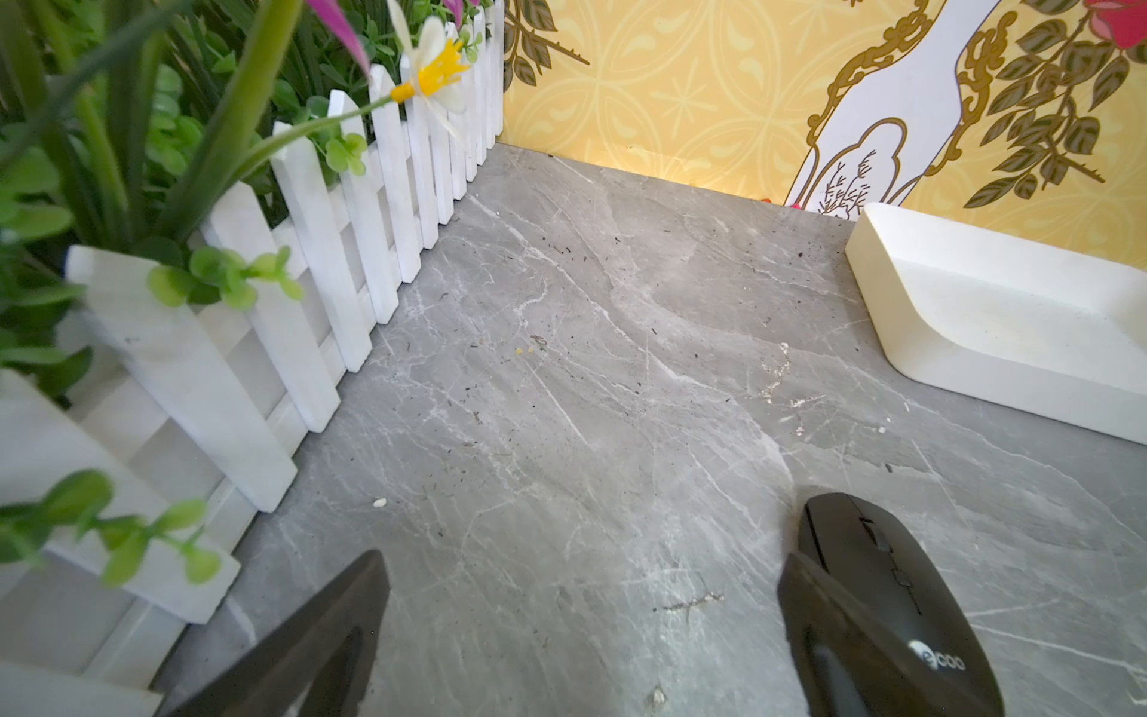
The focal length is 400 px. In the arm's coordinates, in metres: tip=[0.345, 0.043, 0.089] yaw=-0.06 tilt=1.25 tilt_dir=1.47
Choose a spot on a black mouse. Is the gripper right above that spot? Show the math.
Black mouse: pixel (854, 536)
Spot straight below the gripper: (546, 649)
Gap right in the image ≈ 0.134 m
Gap up in the image ≈ 0.039 m
Image right, in the arm's axes = (cos(yaw), sin(yaw)) = (cos(-0.06), sin(-0.06)) = (0.998, -0.060)
Image up, in the arm's axes = (-sin(yaw), cos(yaw)) = (0.060, 0.998)
Move = gap right × image right + gap up × image up = 0.134 × (0.998, -0.060) + 0.039 × (0.060, 0.998) = (0.136, 0.031) m
Target = tip + move = (0.345, 0.043) + (0.136, 0.031) = (0.481, 0.074) m
Length of the move = √(0.136² + 0.031²) = 0.139 m
Lined up (within 0.02 m)? 0.139 ≥ 0.02, so no
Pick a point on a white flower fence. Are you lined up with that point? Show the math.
White flower fence: pixel (201, 397)
Spot straight below the gripper: (546, 649)
Gap right in the image ≈ -0.115 m
Gap up in the image ≈ 0.045 m
Image right, in the arm's axes = (cos(yaw), sin(yaw)) = (cos(-0.06), sin(-0.06)) = (0.998, -0.060)
Image up, in the arm's axes = (-sin(yaw), cos(yaw)) = (0.060, 0.998)
Move = gap right × image right + gap up × image up = -0.115 × (0.998, -0.060) + 0.045 × (0.060, 0.998) = (-0.112, 0.052) m
Target = tip + move = (0.345, 0.043) + (-0.112, 0.052) = (0.233, 0.095) m
Length of the move = √((-0.112)² + 0.052²) = 0.123 m
Lined up (within 0.02 m)? 0.123 ≥ 0.02, so no
